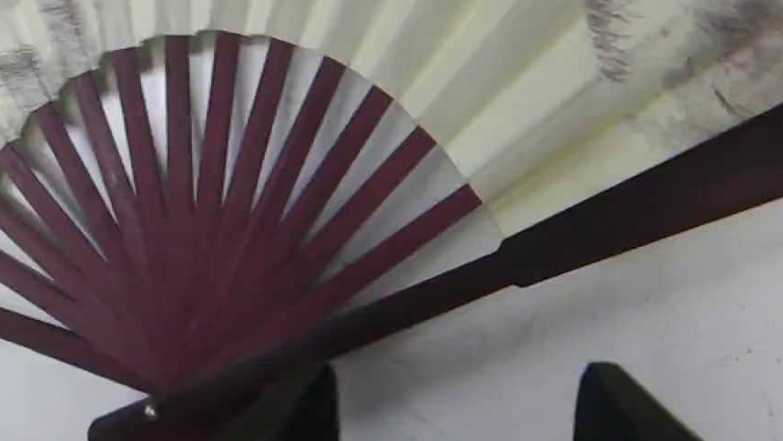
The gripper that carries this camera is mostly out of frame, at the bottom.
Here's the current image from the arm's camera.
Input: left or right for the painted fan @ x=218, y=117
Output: left
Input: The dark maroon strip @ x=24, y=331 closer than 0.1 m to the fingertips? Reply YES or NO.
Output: NO
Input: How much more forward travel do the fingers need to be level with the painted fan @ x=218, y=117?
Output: around 5.7 in
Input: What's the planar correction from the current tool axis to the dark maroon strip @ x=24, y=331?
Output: 5.8 in to the left and 2.4 in down
